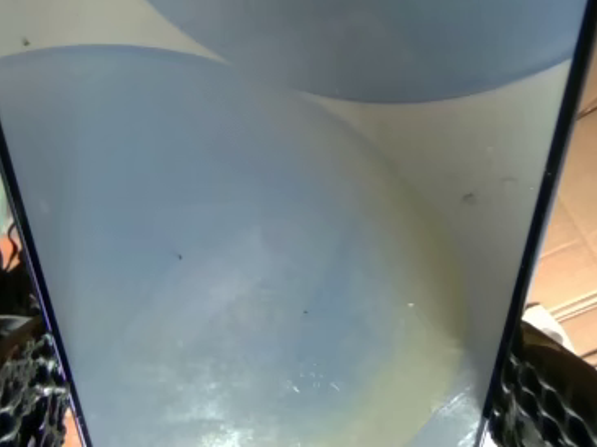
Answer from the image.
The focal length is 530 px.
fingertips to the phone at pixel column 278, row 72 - 2.1 inches
